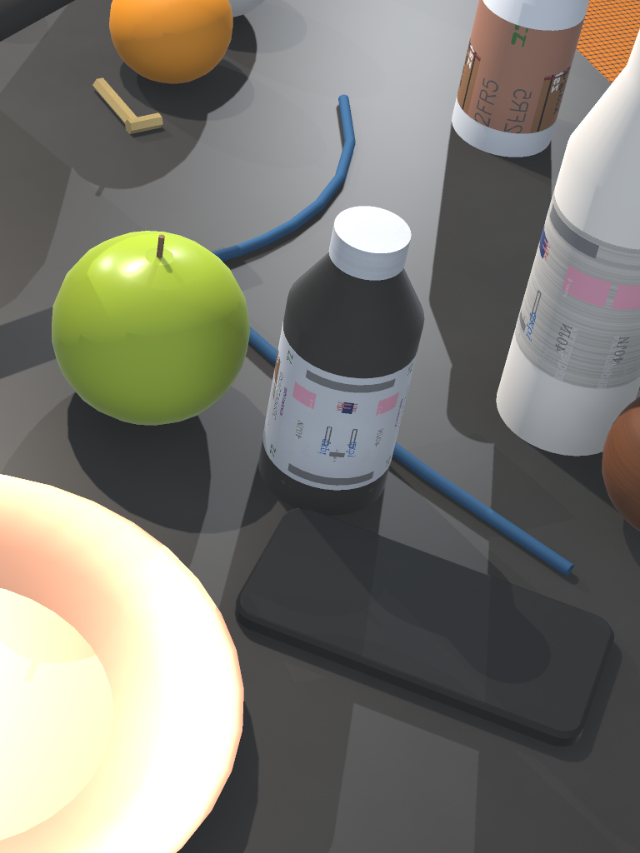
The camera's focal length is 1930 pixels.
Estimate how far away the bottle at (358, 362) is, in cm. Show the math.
Physical span: about 5.4 cm
Endpoints: (279, 345), (411, 374)
Span in the image = sqrt((411 - 279)^2 + (374 - 345)^2) = 135 px
Distance = focal length * physical span / span in the image = 1930 * 5.4 / 135 = 77.2 cm
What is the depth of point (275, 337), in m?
0.883
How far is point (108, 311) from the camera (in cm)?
77.6
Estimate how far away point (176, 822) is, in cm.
65.7
